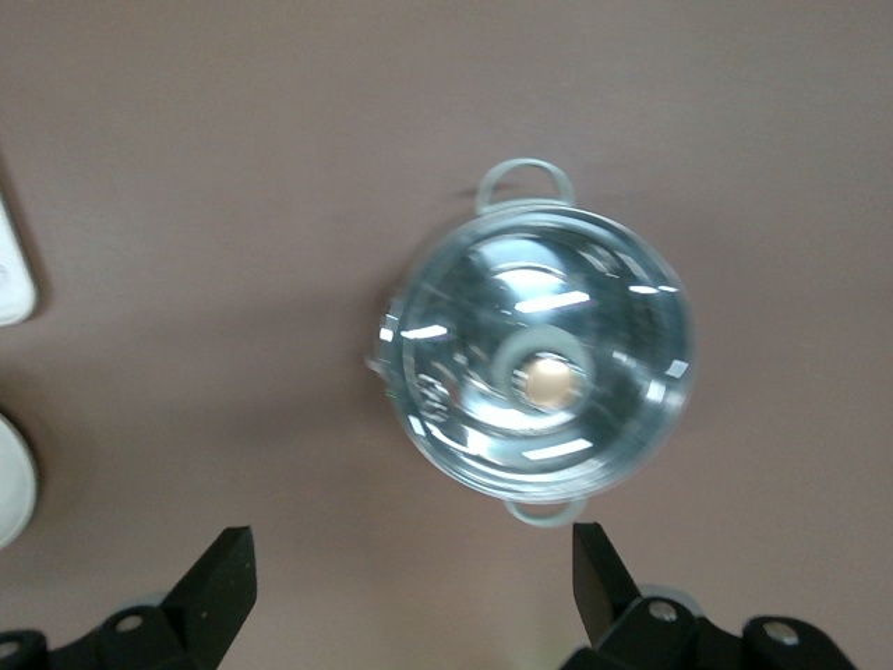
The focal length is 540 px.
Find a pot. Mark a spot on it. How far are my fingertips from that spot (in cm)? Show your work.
Where the fingertips would meet: at (414, 533), depth ≈ 16.4 cm
Pot: at (537, 378), depth ≈ 38.7 cm
Ahead = object depth − fingertip depth = 38.7 − 16.4 = 22.3 cm
Right of the fingertips ≈ 7.4 cm
Down from the fingertips ≈ -3.0 cm
Distance = √(ahead² + right² + down²) = √(22.3² + 7.4² + (-3.0)²) = 23.7 cm
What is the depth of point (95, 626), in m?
0.636
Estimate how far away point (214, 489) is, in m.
0.596
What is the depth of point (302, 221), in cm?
53.2
